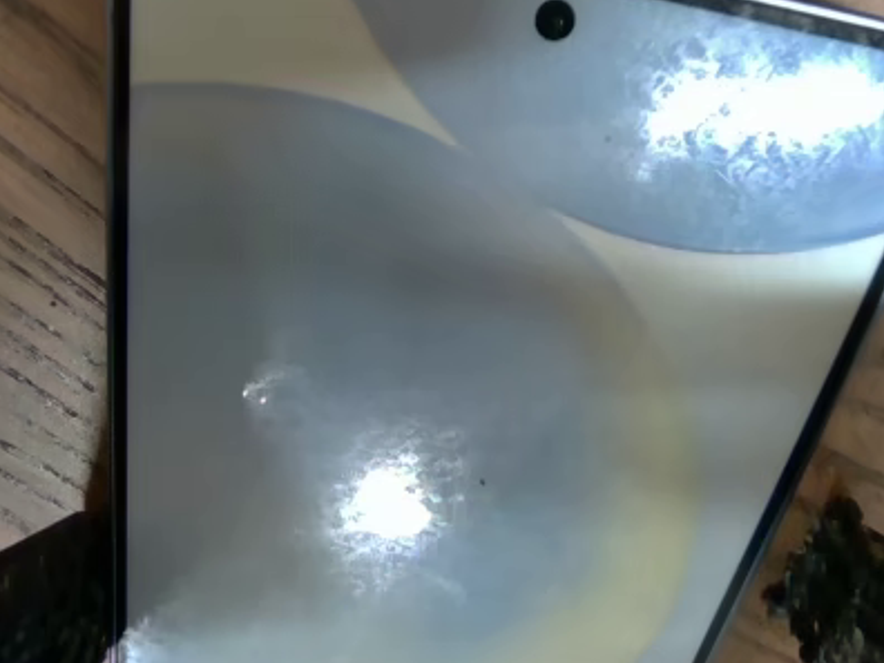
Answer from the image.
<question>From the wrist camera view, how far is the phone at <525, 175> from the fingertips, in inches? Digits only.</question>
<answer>2.0</answer>
